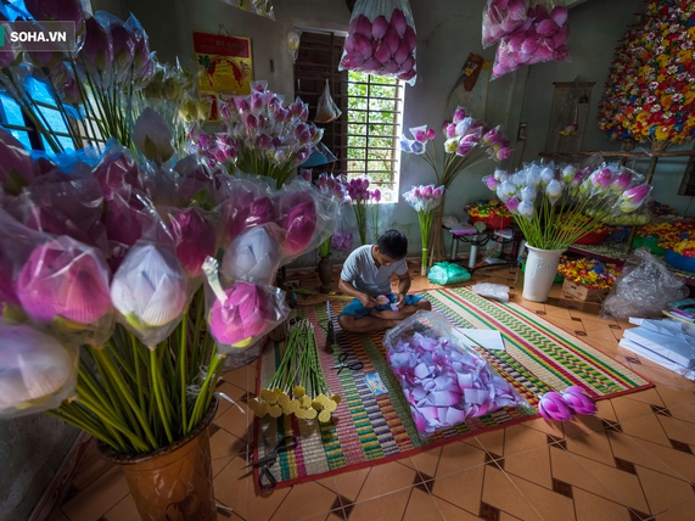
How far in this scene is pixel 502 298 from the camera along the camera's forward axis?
2.45 m

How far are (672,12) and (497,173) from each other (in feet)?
5.72

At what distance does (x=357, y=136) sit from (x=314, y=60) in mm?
770

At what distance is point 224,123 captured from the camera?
1381 mm

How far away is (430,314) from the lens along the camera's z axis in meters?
1.74

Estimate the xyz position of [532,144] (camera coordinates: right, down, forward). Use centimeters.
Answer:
(217, -136, 342)

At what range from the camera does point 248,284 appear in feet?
1.22

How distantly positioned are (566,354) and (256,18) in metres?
3.36

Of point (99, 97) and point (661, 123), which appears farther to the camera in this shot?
point (661, 123)

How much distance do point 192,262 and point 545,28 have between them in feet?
6.08

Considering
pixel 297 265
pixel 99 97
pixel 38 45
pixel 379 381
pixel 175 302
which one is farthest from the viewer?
pixel 297 265

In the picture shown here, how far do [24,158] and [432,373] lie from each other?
4.49 feet

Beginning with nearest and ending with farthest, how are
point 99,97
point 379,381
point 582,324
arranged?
point 99,97 → point 379,381 → point 582,324

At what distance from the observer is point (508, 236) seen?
9.57 feet

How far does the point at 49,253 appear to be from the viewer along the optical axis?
266mm

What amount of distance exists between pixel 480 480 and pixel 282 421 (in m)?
0.78

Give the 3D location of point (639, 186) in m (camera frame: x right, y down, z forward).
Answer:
(1.69, -0.43, 1.68)

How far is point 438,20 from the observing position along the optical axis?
2.81m

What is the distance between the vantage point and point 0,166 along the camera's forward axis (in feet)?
1.02

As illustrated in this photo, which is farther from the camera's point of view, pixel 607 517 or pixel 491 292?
pixel 491 292

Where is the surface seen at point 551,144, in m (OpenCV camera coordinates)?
(2.40, -1.36, 3.42)

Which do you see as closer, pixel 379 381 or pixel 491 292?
pixel 379 381

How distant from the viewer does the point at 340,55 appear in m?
2.74
